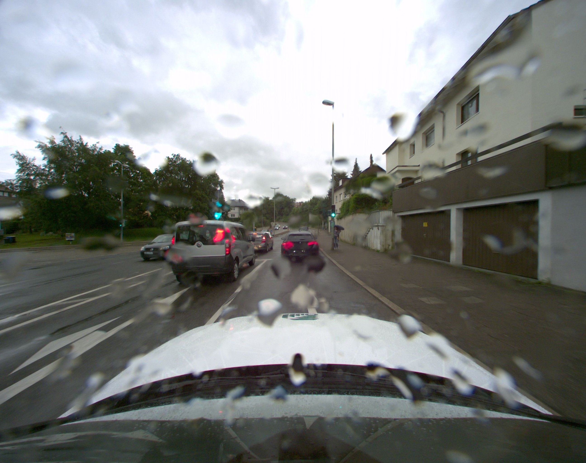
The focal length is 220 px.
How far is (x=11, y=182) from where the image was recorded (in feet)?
98.8

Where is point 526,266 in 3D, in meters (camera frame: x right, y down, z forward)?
(6.45, 1.00, 6.16)

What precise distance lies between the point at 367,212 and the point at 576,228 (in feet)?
45.9

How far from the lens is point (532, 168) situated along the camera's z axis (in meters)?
5.76

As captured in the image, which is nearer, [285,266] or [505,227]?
[505,227]

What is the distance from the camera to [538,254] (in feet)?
18.8

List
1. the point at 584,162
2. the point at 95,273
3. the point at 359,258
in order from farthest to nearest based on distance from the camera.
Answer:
the point at 359,258 > the point at 95,273 > the point at 584,162

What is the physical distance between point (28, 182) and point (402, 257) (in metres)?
47.6

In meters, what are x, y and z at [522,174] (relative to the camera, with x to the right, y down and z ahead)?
(6.16, -1.50, 5.99)

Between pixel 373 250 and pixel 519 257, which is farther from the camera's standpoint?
pixel 373 250

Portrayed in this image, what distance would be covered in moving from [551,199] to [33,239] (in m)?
60.7

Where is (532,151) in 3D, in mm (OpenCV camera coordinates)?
(6206, -2044, 5786)

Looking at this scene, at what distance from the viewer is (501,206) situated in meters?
6.99

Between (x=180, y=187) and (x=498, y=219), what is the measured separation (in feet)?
155

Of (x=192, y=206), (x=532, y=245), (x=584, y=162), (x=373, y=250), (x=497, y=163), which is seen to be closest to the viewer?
(x=584, y=162)

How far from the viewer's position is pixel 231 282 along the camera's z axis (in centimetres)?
621

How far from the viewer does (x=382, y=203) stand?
1690 centimetres

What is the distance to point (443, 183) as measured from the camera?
353 inches

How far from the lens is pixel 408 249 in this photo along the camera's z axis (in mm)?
12126

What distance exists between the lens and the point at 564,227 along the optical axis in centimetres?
517

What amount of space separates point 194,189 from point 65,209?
20441 millimetres

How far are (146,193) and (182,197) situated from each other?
13.3 m

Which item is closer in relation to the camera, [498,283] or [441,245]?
[498,283]
